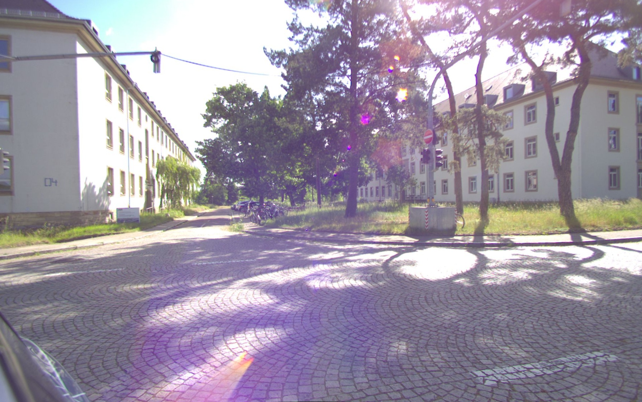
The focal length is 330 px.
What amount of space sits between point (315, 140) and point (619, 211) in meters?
13.7

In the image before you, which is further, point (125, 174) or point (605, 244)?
point (125, 174)

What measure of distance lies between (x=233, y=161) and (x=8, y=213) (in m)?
17.9

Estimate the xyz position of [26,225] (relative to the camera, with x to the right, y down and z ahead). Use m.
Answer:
(-17.00, 1.46, 19.60)

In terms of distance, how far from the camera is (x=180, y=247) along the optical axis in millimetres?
11333

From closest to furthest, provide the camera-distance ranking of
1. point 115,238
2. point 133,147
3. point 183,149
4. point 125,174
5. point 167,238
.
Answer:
point 167,238 → point 115,238 → point 125,174 → point 133,147 → point 183,149

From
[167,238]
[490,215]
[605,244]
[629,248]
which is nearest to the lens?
[629,248]

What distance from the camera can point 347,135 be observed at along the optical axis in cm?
1677

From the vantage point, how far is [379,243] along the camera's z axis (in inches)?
470

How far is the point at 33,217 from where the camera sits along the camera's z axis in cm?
1970

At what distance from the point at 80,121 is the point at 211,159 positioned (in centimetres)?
1090

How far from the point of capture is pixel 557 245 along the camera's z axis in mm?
10850

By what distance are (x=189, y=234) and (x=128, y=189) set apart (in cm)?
1681

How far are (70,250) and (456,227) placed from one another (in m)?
14.8

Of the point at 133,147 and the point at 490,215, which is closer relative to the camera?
the point at 490,215

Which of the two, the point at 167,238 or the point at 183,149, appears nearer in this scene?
the point at 167,238

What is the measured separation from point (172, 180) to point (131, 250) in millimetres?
30486

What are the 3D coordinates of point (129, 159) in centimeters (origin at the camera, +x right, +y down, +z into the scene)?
(-1692, -355, 3021)

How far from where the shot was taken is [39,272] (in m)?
7.52

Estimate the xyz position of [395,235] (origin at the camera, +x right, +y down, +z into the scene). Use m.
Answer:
(3.21, 1.37, 13.43)

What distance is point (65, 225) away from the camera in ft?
65.8

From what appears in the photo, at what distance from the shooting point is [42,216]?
778 inches

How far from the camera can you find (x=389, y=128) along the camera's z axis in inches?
741
